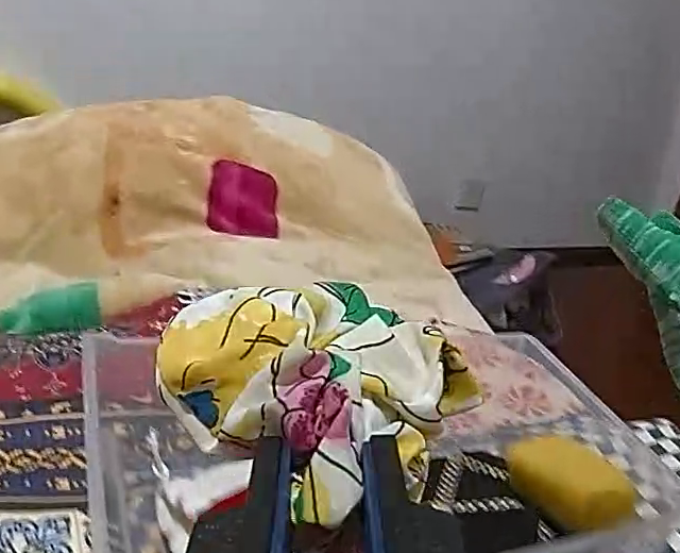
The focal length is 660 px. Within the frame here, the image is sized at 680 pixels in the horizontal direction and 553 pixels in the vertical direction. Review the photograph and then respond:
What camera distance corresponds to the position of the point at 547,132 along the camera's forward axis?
6.229 feet

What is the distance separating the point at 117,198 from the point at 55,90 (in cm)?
86.6

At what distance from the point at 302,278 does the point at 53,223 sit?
266mm

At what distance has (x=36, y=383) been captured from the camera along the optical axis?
1.209 feet

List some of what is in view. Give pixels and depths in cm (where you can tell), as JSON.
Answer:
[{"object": "bunched floral cloth", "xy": [309, 378], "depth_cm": 14.1}, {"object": "yellow sponge-like block", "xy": [575, 481], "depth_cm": 28.1}, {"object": "clear plastic bin", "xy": [585, 415]}, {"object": "heaped quilt", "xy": [160, 202], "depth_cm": 67.6}]

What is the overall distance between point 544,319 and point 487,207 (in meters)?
0.444

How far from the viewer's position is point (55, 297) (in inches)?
20.45

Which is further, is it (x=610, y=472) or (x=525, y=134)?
(x=525, y=134)

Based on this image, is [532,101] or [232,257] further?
[532,101]

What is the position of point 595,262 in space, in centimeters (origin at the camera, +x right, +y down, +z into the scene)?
(92.4, -5.5, 224.2)

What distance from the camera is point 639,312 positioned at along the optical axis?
2.018 meters

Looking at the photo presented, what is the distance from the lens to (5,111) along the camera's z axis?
1.286 meters

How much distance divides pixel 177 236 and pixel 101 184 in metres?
0.102

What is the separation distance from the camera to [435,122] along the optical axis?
1744 millimetres

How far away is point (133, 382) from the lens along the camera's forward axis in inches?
11.92

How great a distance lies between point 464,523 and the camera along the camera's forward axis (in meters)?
0.279

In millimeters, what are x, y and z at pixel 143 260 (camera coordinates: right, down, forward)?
(-190, -17, 616)
